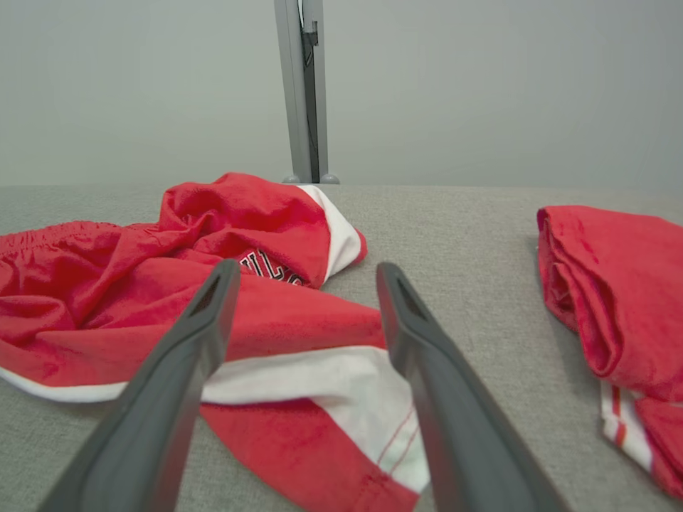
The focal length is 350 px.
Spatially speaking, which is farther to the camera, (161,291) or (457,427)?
(161,291)

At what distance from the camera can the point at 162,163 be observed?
688mm

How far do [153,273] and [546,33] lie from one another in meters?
0.616

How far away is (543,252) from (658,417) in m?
0.116

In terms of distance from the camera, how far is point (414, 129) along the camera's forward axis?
616 millimetres

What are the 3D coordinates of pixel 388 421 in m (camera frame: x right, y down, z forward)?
(0.016, 0.057, 0.123)

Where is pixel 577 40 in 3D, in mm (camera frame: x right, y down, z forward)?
(341, -312, 515)

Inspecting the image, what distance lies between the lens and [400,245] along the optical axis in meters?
0.269

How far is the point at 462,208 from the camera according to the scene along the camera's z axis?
32.7cm

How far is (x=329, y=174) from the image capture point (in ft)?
2.235

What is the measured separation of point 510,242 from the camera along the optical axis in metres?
0.271

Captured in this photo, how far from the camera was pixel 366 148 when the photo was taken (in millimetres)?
646

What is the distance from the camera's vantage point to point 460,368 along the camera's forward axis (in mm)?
74

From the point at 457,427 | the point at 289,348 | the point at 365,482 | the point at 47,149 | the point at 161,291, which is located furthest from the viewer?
the point at 47,149

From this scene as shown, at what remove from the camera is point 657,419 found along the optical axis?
0.491 feet

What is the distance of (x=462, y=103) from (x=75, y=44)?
0.681m

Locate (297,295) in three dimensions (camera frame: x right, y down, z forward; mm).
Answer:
(-20, 17, 153)

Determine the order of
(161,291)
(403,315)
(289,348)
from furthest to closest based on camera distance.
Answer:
(161,291)
(289,348)
(403,315)

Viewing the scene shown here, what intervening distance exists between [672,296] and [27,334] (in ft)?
1.032

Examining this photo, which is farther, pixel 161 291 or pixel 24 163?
pixel 24 163

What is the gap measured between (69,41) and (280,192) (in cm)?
63.6

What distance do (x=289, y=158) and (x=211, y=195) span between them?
0.463 m

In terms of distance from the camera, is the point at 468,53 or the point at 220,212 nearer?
the point at 220,212
